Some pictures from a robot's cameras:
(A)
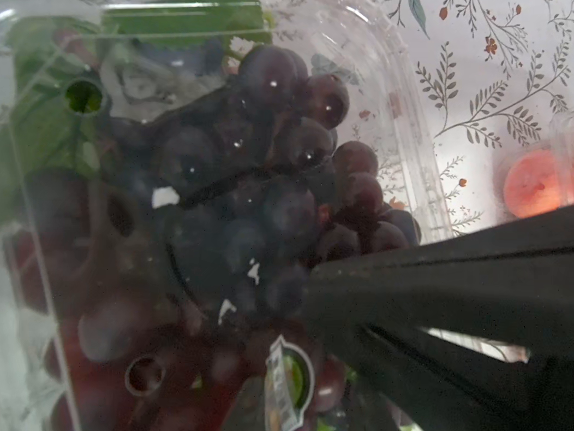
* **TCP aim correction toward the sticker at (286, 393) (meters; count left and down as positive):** (0.008, -0.005)
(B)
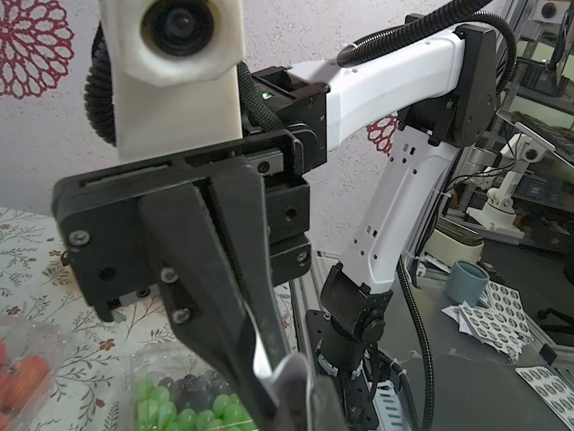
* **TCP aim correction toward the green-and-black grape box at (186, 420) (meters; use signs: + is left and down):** (0.125, 0.259)
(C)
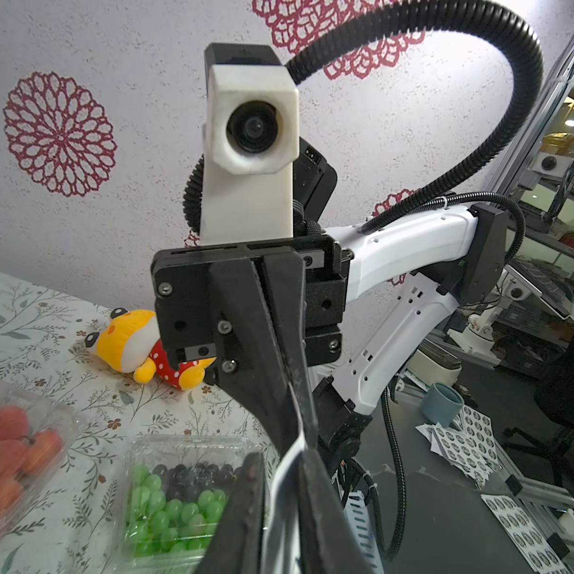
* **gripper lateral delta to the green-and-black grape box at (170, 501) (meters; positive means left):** 0.131
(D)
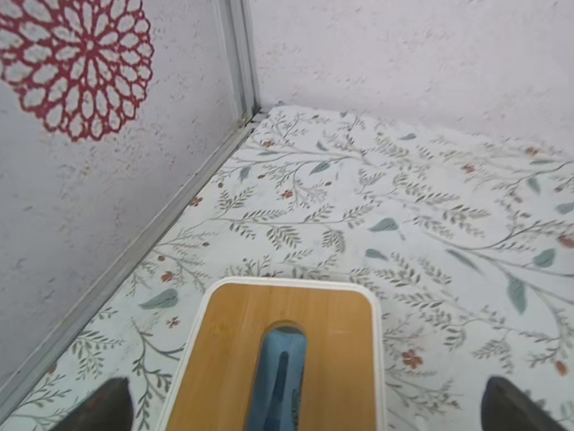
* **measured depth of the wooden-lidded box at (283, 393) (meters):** 0.206
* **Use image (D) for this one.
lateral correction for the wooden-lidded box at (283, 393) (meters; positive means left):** 0.018
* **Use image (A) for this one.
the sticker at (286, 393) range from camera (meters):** 0.091
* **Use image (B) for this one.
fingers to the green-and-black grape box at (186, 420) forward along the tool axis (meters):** 0.159
